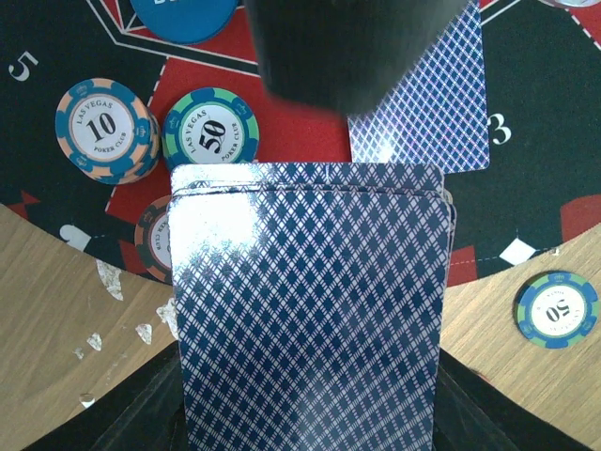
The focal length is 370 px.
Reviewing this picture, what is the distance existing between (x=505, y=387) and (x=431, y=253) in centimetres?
16.6

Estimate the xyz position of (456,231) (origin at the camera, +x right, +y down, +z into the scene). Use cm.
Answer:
(7.5, 0.1, 17.5)

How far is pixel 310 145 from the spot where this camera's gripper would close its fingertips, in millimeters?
104

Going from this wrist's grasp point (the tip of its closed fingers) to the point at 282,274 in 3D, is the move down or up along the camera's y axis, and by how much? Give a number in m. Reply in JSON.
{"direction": "up", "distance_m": 0.026}

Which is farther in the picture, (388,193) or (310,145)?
(310,145)

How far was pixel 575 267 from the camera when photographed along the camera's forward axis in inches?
7.05

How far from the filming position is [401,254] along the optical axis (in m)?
0.069

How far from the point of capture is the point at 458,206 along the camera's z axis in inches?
6.81

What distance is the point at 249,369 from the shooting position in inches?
2.93

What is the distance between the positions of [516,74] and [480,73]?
0.063ft

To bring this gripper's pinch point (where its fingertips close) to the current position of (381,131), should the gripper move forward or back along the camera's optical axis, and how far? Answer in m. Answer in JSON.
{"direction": "forward", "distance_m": 0.067}

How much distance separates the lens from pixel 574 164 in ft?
0.555

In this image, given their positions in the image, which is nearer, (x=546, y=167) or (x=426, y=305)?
(x=426, y=305)

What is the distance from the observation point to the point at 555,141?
0.167 meters

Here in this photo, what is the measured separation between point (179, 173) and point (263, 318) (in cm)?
3.2

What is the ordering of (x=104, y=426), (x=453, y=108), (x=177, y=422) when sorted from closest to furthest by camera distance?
1. (x=104, y=426)
2. (x=177, y=422)
3. (x=453, y=108)

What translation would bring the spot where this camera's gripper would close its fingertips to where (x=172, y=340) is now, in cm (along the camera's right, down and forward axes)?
(-6.6, 2.3, 9.4)

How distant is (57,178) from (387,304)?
0.565 ft

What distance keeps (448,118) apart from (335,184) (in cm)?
11.5

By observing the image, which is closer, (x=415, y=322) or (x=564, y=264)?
(x=415, y=322)

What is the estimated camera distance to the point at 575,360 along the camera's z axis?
0.614 feet

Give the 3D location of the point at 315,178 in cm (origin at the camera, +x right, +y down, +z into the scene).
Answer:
(0.3, -1.0, 7.1)

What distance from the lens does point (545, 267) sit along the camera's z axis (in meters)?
0.179

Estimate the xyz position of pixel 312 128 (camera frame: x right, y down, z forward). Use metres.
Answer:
(0.006, -0.046, 0.168)

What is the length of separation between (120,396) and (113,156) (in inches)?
4.71

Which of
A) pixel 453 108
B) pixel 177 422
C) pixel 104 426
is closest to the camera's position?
pixel 104 426

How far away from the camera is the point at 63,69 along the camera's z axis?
166 mm
